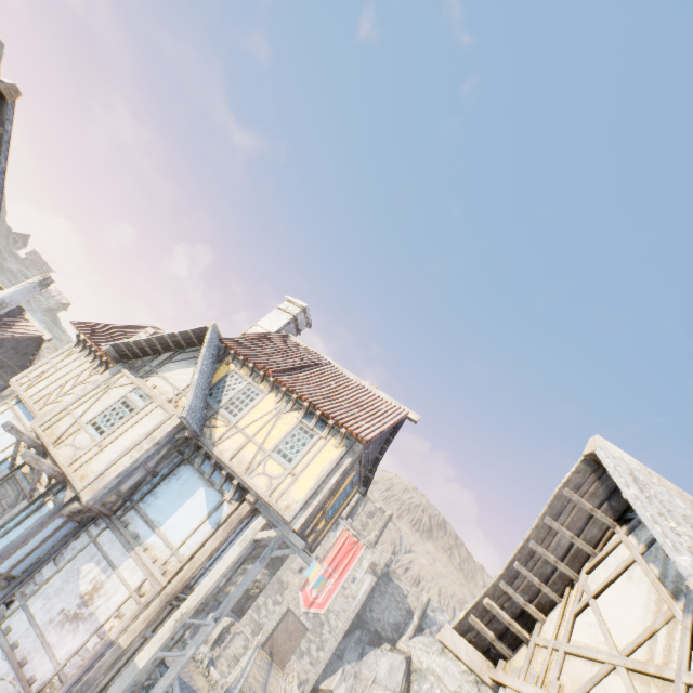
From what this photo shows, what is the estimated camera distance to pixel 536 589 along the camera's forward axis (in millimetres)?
5031

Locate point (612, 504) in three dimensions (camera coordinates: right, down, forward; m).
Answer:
(3.73, 2.21, 4.87)

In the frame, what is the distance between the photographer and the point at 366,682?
34.0 meters

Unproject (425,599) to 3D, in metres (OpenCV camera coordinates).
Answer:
(9.15, 29.46, 40.38)

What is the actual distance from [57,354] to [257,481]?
11376 mm

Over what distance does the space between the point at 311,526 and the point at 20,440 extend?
861cm

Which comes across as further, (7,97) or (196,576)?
(196,576)

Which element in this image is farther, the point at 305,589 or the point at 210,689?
the point at 305,589

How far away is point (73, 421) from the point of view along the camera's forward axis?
1088 cm

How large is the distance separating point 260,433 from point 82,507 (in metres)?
4.91

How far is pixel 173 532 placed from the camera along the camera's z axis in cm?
968

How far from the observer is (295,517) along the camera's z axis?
9.39m

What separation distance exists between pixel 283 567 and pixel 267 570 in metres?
2.37

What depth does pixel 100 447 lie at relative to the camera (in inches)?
400

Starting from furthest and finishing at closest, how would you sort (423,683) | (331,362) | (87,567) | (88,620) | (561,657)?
1. (423,683)
2. (331,362)
3. (87,567)
4. (88,620)
5. (561,657)

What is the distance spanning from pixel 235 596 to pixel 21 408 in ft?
36.7

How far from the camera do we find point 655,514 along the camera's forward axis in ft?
11.1

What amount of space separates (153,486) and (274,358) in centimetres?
569

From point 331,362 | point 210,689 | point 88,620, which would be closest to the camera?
point 88,620

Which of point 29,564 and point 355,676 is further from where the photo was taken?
point 355,676

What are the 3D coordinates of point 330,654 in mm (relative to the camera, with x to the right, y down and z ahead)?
(-1568, 30756, 34594)

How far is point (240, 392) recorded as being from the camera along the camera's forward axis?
11922mm

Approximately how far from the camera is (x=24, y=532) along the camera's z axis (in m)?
8.86
